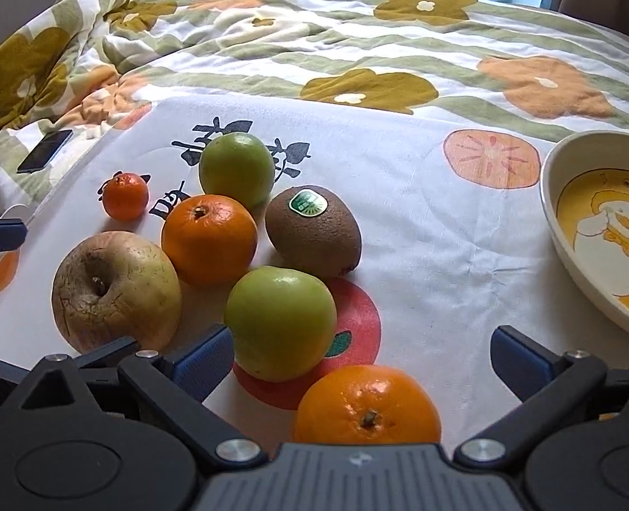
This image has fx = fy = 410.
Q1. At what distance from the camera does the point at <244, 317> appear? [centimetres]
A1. Maybe 18.8 centimetres.

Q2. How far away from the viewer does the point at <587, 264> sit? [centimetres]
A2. 22.2 centimetres from the camera.

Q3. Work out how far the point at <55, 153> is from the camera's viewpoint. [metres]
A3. Roughly 0.712 metres.

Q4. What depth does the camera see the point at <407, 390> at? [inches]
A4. Depth: 6.1 inches.

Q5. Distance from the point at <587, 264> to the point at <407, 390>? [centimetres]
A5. Around 15.7 centimetres.

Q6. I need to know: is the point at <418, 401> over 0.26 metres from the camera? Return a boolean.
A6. False

